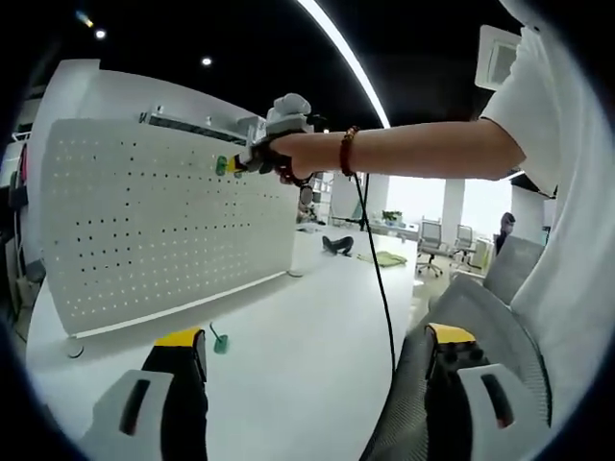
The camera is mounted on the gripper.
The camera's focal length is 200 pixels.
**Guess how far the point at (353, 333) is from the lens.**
1.3 feet.

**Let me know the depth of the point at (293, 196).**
2.2 feet.

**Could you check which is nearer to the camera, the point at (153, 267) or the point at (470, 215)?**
The point at (153, 267).

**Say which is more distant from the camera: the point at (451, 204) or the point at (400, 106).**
The point at (451, 204).

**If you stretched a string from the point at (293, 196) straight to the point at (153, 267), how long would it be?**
1.6 feet.

